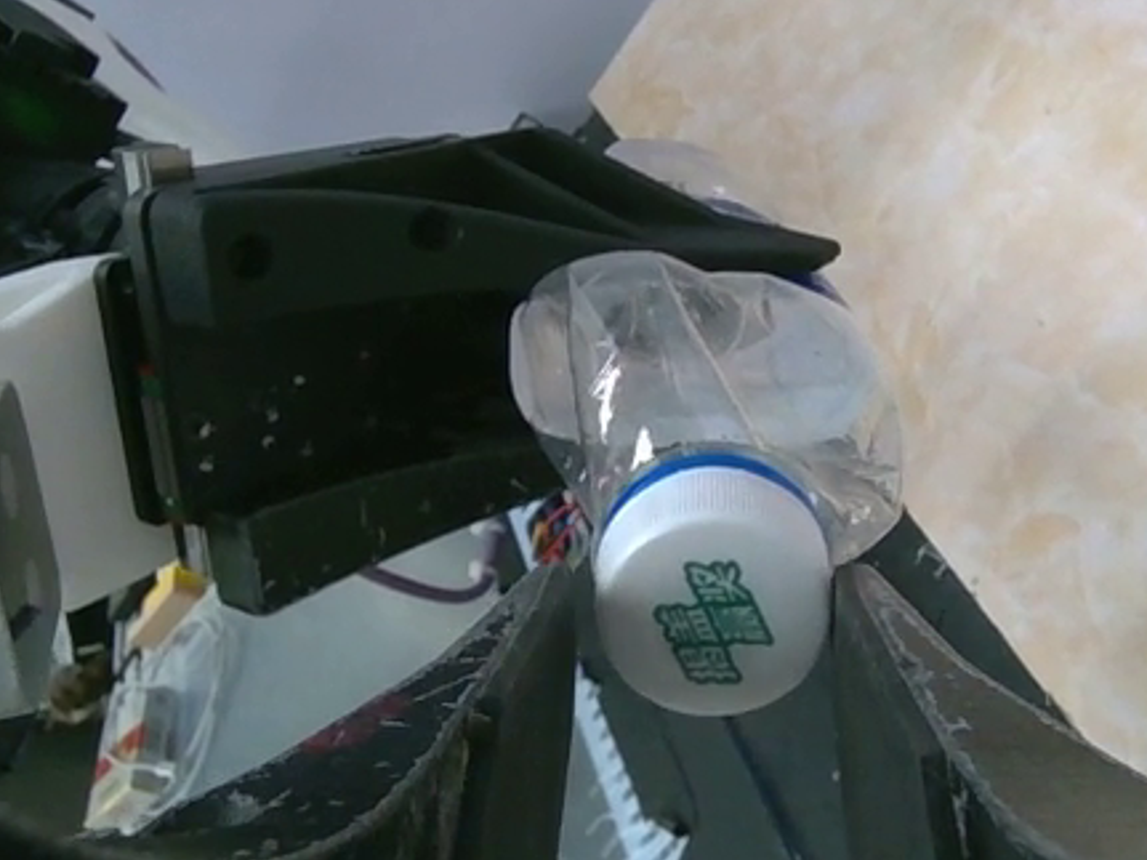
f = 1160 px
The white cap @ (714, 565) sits 135 mm from the camera.
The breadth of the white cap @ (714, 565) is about 27 mm.
